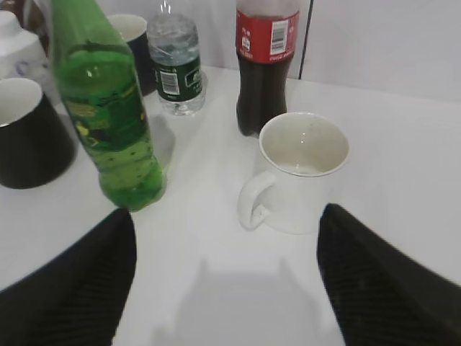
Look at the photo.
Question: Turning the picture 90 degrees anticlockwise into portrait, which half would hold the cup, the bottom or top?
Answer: top

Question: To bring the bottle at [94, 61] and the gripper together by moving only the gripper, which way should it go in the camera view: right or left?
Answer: left

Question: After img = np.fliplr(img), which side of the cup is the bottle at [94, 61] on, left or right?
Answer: right

